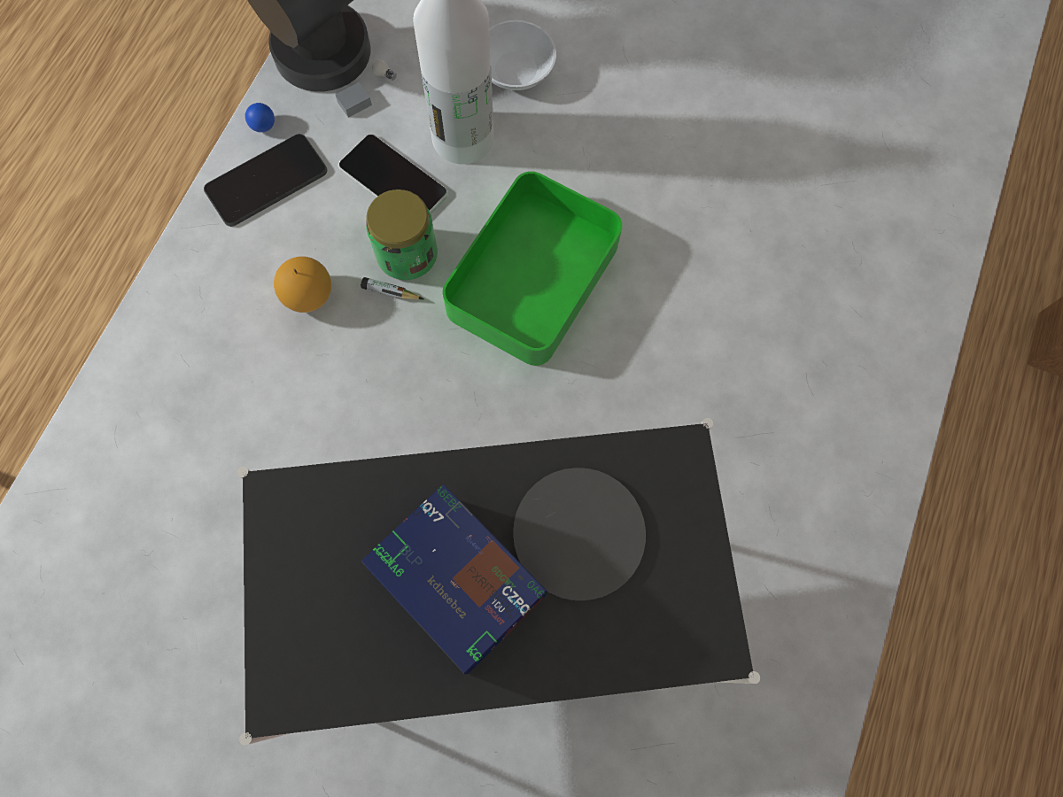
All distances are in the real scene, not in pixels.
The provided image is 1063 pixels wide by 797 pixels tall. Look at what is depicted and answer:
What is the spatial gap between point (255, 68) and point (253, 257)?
134.6 centimetres

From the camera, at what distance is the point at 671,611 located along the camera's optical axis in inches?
23.69

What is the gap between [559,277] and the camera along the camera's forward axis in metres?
1.154

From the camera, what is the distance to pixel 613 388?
111.0 centimetres

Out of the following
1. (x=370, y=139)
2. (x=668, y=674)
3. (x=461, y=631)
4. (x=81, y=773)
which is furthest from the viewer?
(x=370, y=139)

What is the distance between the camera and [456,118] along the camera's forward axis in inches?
43.65

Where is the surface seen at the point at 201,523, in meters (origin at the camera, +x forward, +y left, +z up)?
(1.048, 0.403, -0.153)

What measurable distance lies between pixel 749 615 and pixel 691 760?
17.8 cm

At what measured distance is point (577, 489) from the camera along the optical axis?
623mm

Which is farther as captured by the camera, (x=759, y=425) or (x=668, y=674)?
(x=759, y=425)

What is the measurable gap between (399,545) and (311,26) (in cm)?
83.5

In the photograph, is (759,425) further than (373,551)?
Yes

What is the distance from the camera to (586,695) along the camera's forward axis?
0.584 m

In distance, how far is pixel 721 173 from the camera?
121.1 cm

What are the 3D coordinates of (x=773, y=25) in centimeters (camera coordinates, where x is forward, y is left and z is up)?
(129.1, -36.4, 56.1)

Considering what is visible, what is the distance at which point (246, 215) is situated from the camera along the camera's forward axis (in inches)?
46.07

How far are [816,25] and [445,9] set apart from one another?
63.6 cm
